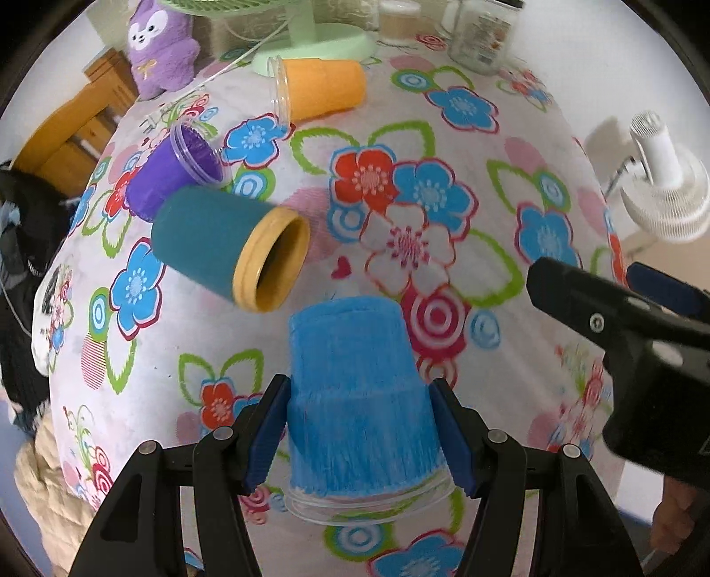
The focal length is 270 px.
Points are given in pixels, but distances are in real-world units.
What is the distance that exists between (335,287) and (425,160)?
0.447 ft

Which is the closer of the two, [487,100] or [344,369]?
[344,369]

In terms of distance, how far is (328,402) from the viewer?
9.0cm

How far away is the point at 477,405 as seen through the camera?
0.17 m

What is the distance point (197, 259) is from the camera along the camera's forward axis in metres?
0.14

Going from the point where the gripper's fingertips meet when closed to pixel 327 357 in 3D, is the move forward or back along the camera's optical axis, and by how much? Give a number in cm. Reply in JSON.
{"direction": "back", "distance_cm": 3.1}

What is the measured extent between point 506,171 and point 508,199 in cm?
3.4

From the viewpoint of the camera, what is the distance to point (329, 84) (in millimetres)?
174

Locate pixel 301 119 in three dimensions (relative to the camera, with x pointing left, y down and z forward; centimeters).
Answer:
(5.6, -18.8, 21.9)

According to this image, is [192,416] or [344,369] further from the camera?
[192,416]

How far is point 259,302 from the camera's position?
0.531 feet

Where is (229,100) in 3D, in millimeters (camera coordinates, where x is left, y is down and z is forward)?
(158, -258, 234)

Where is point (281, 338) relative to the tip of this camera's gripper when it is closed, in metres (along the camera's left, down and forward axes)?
(0.052, -0.015, 0.051)

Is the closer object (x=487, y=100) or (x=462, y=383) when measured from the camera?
(x=462, y=383)

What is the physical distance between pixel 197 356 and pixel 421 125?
0.926ft

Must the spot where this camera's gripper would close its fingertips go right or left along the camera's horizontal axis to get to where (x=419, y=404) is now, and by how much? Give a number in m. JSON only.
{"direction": "right", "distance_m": 0.023}

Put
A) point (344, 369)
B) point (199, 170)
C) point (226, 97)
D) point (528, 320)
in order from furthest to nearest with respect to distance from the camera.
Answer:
point (226, 97)
point (528, 320)
point (199, 170)
point (344, 369)

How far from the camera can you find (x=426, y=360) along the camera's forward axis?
176 mm

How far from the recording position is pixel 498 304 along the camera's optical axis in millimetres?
182

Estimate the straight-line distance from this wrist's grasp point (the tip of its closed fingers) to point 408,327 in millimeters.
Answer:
65

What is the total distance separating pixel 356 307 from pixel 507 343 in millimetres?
132

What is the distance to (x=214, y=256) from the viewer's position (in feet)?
0.45

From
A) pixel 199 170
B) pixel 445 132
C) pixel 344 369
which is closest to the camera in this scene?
pixel 344 369

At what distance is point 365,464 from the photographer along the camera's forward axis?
0.08 meters

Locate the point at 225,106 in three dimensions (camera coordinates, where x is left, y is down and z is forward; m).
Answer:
(0.158, -0.243, 0.232)

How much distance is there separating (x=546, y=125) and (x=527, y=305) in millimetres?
251

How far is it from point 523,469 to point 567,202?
26.6 centimetres
